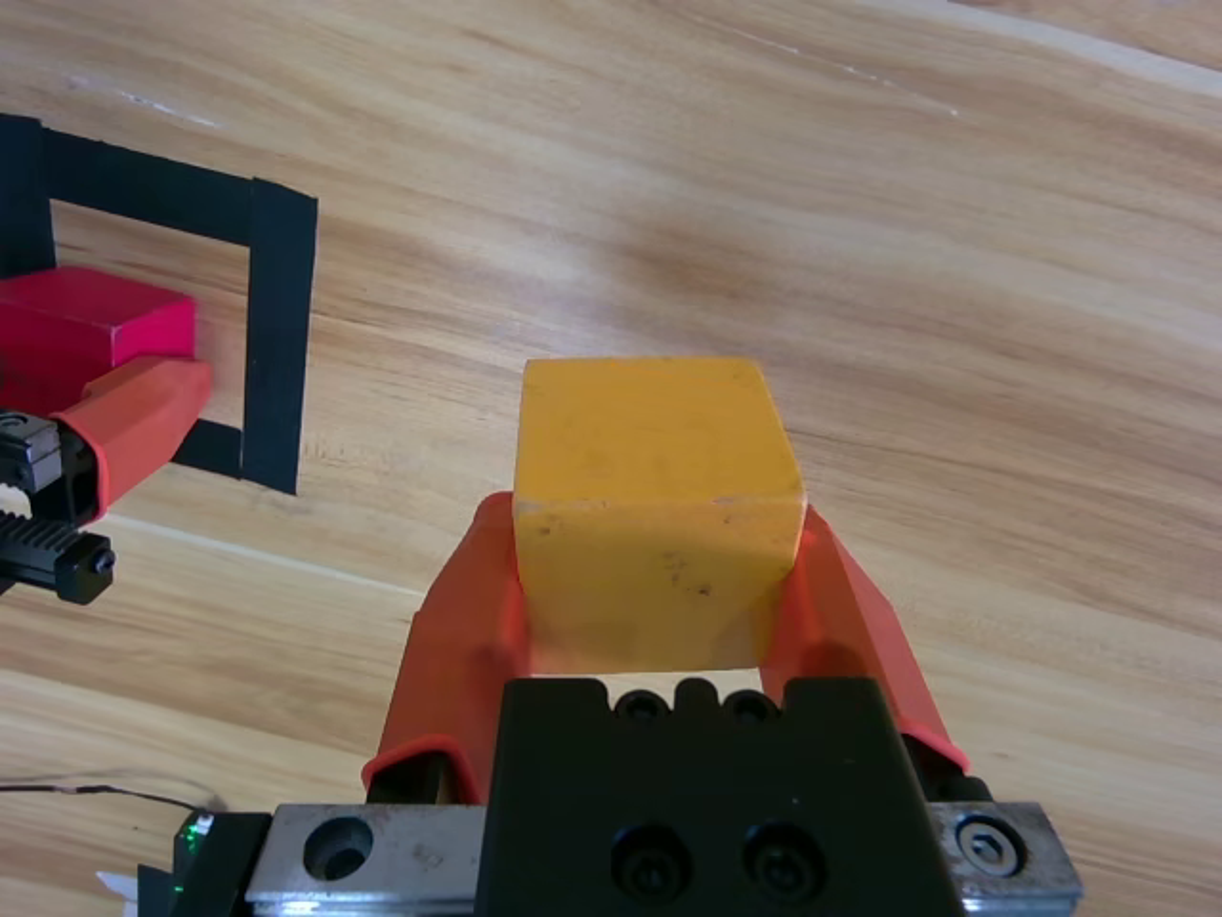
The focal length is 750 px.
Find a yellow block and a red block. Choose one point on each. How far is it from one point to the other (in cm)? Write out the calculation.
Yellow block: pixel (659, 497), depth ≈ 10.9 cm
Red block: pixel (73, 323), depth ≈ 19.8 cm
Difference across the image ≈ 15.7 cm
Depth difference = 19.8 - 10.9 = 8.9 cm
Distance = sqrt(difference across the image^2 + depth difference^2) = sqrt(15.7^2 + 8.9^2) = 18.0 cm
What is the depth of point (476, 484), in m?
0.255
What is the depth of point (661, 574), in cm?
11.6
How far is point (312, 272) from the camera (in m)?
0.228
